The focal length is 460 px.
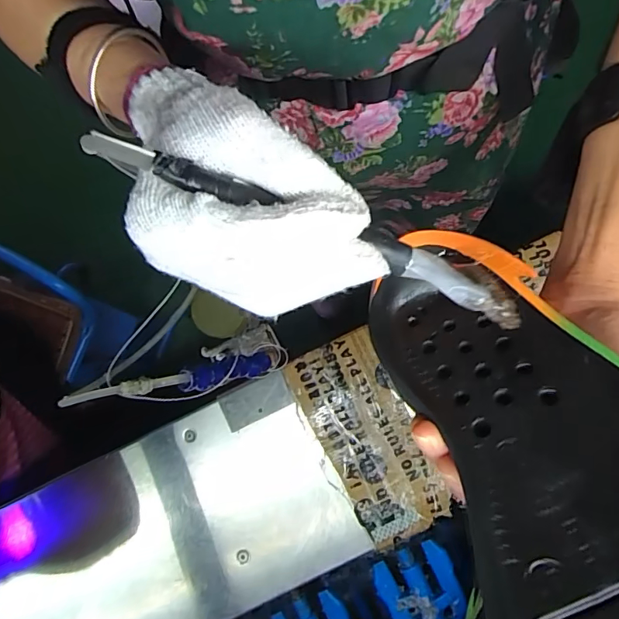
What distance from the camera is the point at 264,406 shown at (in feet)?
1.832

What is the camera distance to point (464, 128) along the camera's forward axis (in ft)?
1.233

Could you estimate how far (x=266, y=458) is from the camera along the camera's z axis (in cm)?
56.1

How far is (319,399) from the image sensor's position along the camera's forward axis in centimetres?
55.7

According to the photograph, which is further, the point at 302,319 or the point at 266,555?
the point at 302,319

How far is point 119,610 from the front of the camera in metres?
0.910

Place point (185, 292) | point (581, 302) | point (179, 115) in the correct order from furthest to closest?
point (185, 292) → point (581, 302) → point (179, 115)

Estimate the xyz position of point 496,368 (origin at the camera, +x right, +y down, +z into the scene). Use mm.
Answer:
(88, 28, 217)

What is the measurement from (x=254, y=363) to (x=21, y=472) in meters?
0.476

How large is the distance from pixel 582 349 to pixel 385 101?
0.225m

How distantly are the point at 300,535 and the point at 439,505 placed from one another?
167 millimetres

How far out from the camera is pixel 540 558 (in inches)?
6.31

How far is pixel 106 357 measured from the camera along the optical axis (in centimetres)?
103.2

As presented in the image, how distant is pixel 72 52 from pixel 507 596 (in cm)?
34.5

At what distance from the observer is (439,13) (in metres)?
0.227

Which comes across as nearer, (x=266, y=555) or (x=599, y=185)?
(x=599, y=185)

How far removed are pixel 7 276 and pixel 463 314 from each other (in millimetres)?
1072

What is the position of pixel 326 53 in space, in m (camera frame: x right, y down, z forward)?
(0.009, -0.132, 0.236)

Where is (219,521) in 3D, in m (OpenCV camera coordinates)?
(-0.109, 0.257, 0.555)

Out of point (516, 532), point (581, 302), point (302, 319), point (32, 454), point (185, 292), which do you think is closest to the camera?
point (516, 532)

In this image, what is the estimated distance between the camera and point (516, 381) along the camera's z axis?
209 millimetres

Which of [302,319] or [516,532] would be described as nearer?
[516,532]

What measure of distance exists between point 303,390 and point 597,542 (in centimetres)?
41.4
